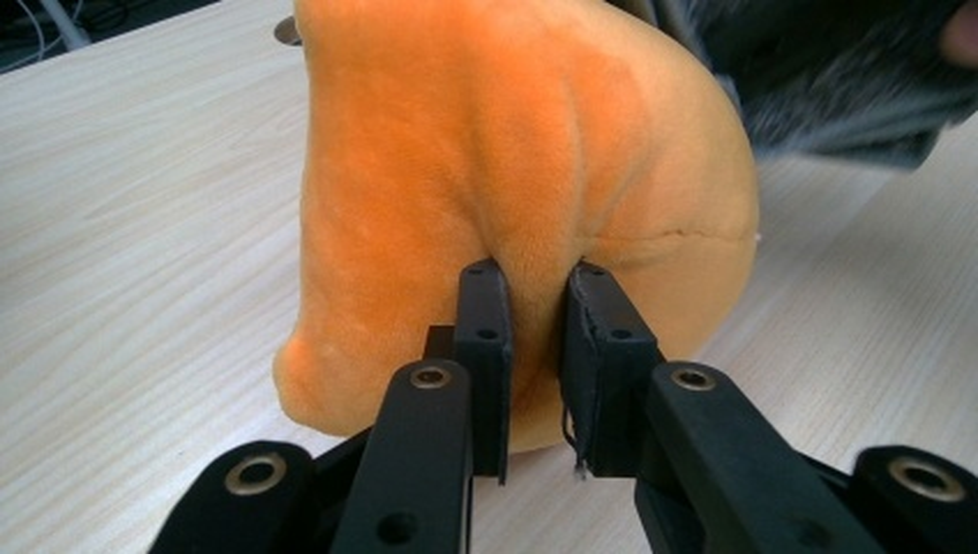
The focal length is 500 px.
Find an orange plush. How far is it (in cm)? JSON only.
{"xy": [527, 141], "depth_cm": 9.3}
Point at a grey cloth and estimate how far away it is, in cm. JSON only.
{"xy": [836, 77], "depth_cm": 15.3}
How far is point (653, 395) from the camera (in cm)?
7.1
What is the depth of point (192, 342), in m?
0.191
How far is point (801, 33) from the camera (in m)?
0.155
